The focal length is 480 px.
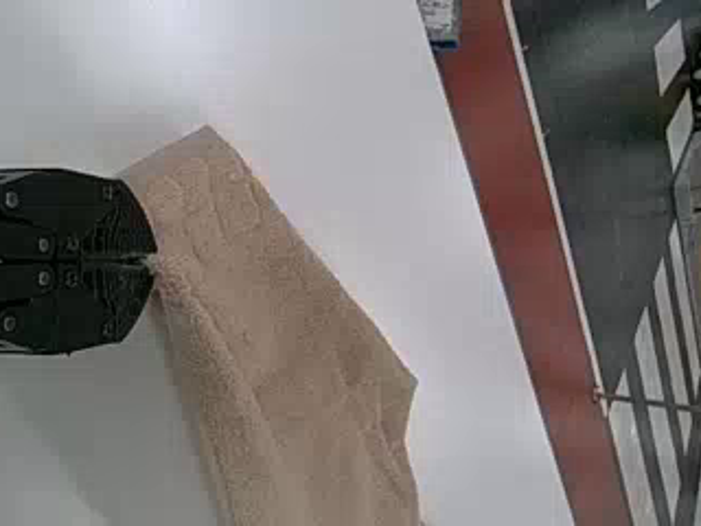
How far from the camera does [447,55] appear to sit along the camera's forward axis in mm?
2164

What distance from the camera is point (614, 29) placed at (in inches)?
172.63

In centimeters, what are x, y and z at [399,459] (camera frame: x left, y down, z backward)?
(-4.2, 17.2, -42.0)

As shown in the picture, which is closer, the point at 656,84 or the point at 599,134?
the point at 599,134

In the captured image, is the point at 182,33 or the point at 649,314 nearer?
the point at 182,33

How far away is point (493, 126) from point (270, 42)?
2.326 meters

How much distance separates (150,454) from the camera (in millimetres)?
273

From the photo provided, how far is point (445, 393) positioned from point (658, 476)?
506.4 centimetres

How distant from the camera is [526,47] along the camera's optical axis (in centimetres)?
285.2

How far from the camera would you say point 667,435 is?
15.550 feet

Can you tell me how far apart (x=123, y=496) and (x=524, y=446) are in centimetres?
54.0

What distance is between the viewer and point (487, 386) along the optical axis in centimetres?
58.0

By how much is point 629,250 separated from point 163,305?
4738 millimetres

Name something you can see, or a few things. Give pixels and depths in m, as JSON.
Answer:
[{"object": "towel", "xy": [274, 318], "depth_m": 0.338}]

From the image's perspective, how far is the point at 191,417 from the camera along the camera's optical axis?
0.966 feet

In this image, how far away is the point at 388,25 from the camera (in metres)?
0.469

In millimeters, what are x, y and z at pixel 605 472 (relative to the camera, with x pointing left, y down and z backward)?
(-1810, 1493, -3511)

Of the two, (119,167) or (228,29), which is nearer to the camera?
(119,167)
